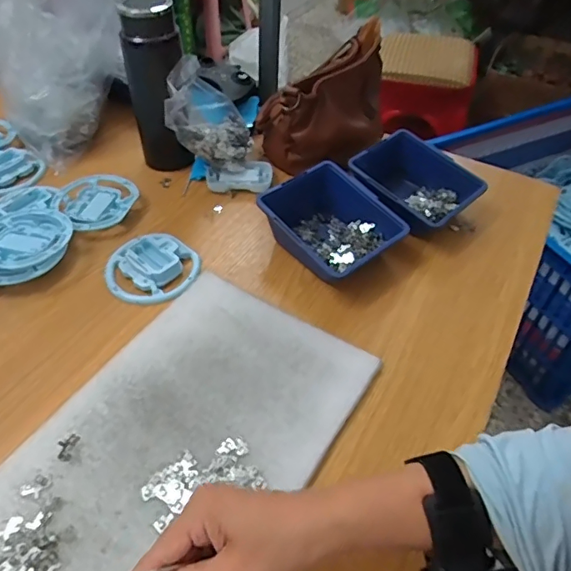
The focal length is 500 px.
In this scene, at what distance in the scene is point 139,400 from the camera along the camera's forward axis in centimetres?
45.9

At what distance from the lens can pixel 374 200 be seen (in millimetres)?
579

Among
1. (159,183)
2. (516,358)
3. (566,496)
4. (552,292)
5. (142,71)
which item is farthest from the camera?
(516,358)

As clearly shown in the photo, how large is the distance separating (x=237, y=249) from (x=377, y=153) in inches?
9.41

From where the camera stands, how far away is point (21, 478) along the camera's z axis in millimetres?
415

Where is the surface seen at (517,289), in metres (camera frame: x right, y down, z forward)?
(0.250, 0.001, 0.549)

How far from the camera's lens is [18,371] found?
49.0cm

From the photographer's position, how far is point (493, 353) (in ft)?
1.675

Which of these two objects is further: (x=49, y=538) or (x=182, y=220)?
(x=182, y=220)

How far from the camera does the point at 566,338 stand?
109.6 centimetres

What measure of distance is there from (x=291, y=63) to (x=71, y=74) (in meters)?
1.671

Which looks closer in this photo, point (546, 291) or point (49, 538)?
point (49, 538)

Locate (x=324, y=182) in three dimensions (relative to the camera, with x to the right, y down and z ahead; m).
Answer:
(0.049, -0.131, 0.613)

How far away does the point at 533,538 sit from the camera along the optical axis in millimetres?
319

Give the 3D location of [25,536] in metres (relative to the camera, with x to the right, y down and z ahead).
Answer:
(-0.189, 0.179, 0.386)

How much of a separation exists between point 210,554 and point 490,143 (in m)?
1.289

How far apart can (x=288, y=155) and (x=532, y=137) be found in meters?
0.981

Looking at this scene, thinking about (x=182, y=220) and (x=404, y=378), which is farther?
(x=182, y=220)

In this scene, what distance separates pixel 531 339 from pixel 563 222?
1.385 feet

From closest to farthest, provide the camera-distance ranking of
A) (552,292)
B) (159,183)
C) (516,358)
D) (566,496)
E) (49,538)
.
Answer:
(566,496) → (49,538) → (159,183) → (552,292) → (516,358)

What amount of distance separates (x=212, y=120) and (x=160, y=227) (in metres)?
0.180

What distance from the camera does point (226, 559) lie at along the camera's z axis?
313mm

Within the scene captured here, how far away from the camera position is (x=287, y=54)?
206.8 cm
